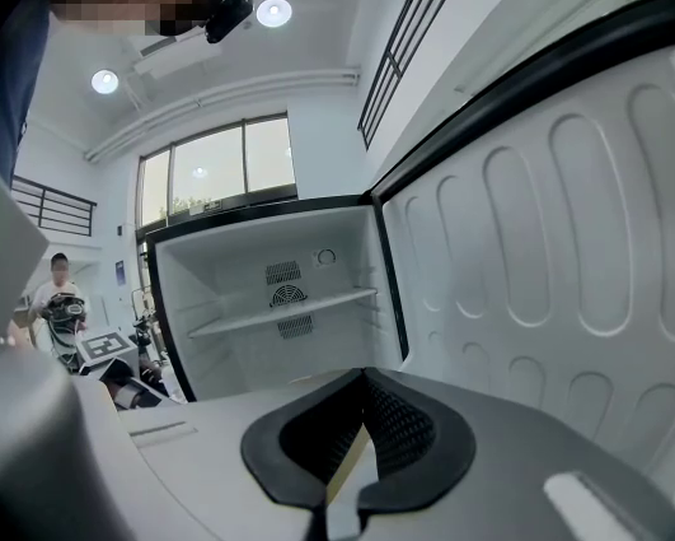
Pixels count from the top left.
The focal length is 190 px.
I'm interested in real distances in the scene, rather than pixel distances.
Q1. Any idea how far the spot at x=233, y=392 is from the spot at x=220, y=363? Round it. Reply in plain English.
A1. It's about 7 centimetres.

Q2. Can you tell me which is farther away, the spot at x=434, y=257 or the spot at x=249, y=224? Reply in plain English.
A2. The spot at x=249, y=224 is deeper.

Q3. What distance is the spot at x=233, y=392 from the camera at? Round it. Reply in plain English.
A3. 36 centimetres, roughly.

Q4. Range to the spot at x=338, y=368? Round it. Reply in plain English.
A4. That's 49 centimetres.

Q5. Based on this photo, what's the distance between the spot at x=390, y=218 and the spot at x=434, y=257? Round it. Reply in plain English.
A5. Best guess: 8 centimetres.

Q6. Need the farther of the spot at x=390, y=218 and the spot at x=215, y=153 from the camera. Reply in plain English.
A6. The spot at x=215, y=153, it's more distant.

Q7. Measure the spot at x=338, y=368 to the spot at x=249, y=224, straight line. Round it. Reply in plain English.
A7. approx 42 centimetres

